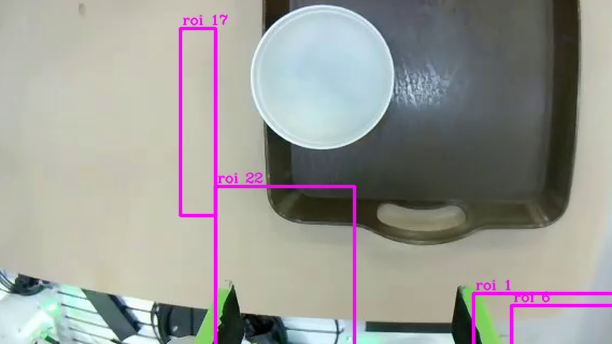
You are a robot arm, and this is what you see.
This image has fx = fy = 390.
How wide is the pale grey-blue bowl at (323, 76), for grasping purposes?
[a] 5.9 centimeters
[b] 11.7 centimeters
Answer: b
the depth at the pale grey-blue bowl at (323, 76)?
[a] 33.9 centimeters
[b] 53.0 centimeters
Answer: a
